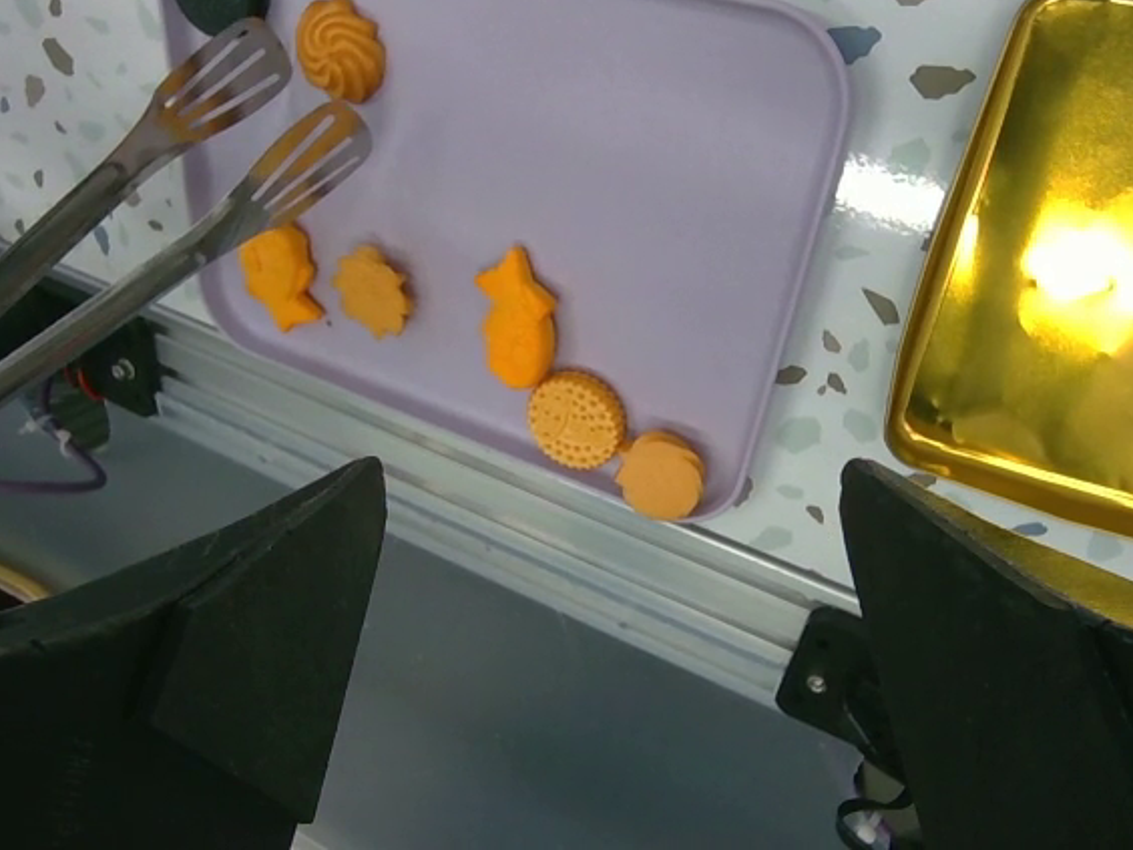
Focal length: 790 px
Question: What distance is the lilac tray at (639, 127) from the camera at, in inches? Roughly is fine. Reply in plain English.
Answer: Estimated at 12 inches.

Question: I want to know how far the orange swirl at (342, 51) is from the camera. (in inches) Roughly is fine. Reply in plain English.
Answer: 13 inches or so.

Question: Estimate, in the real 3D scene, the distance from the lilac tray at (639, 127) to the orange swirl at (342, 51). (in inches) Roughly is fine. Reply in plain English.
Answer: I get 5 inches.

